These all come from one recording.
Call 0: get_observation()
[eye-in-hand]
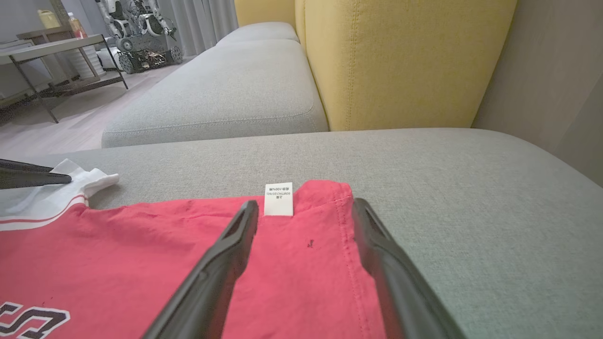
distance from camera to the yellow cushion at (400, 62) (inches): 16.0
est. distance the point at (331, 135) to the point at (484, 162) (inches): 8.0
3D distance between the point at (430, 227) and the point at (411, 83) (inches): 13.3
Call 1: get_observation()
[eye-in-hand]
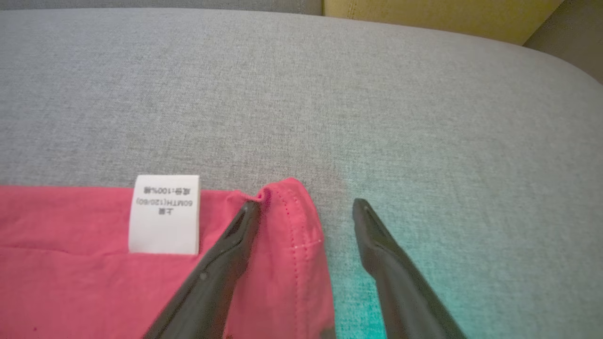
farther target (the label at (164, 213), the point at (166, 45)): point at (166, 45)
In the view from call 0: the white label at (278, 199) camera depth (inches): 8.4
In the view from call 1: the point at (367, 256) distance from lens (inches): 3.3
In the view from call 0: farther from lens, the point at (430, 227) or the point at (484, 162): point at (484, 162)
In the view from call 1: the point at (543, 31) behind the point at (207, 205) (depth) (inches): 8.3
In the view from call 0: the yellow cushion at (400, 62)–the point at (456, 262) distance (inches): 14.5
